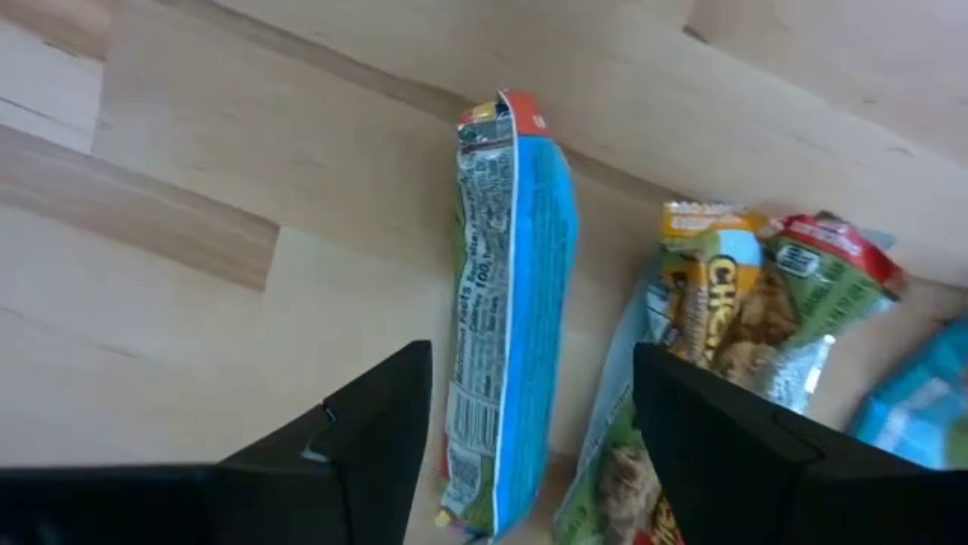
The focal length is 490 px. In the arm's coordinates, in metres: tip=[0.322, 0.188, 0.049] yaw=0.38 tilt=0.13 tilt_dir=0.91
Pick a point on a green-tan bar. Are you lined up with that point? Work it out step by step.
Green-tan bar: at (711, 333)
Going straight down, the gripper lands at: (523, 341)
Error right in the image ≈ 0.049 m
Error up in the image ≈ 0.000 m
Image right, in the arm's axes = (cos(yaw), sin(yaw)) = (cos(0.38), sin(0.38)) = (0.929, 0.371)
Image up, in the arm's axes = (-sin(yaw), cos(yaw)) = (-0.371, 0.929)
Move = error right × image right + error up × image up = 0.049 × (0.929, 0.371) + 0.000 × (-0.371, 0.929) = (0.046, 0.018) m
New position = tip + move = (0.322, 0.188) + (0.046, 0.018) = (0.368, 0.206) m
Length of the move = √(0.046² + 0.018²) = 0.049 m
Lined up (within 0.02 m)? 0.049 ≥ 0.02, so no
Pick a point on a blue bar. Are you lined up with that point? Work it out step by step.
Blue bar: at (508, 303)
Going straight down, the gripper lands at: (523, 341)
Error right in the image ≈ -0.004 m
Error up in the image ≈ 0.010 m
Image right, in the arm's axes = (cos(yaw), sin(yaw)) = (cos(0.38), sin(0.38)) = (0.929, 0.371)
Image up, in the arm's axes = (-sin(yaw), cos(yaw)) = (-0.371, 0.929)
Move = error right × image right + error up × image up = -0.004 × (0.929, 0.371) + 0.010 × (-0.371, 0.929) = (-0.007, 0.008) m
New position = tip + move = (0.322, 0.188) + (-0.007, 0.008) = (0.315, 0.196) m
Length of the move = √((-0.007)² + 0.008²) = 0.011 m
Lined up (within 0.02 m)? 0.011 < 0.02, so yes
